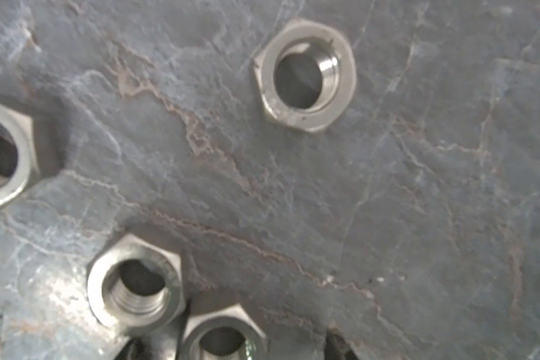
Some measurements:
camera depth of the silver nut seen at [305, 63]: 9 cm
